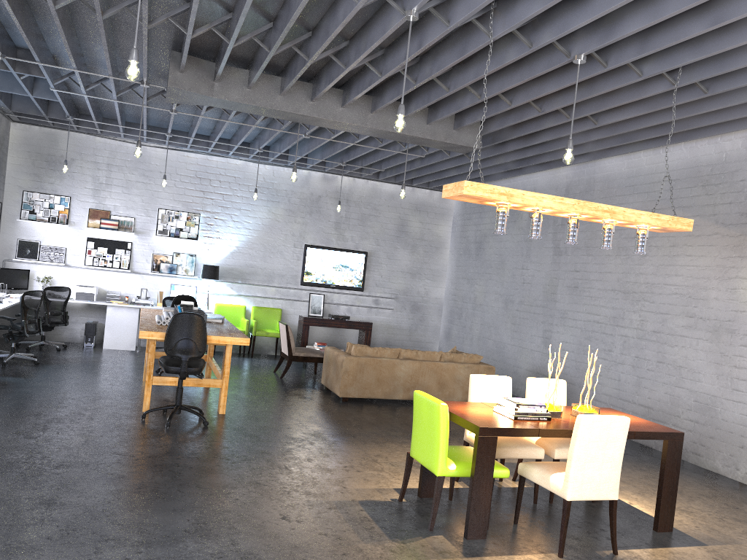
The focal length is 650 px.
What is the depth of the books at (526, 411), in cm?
494.3
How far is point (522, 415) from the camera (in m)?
4.938
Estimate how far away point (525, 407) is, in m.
4.941
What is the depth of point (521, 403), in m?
4.938
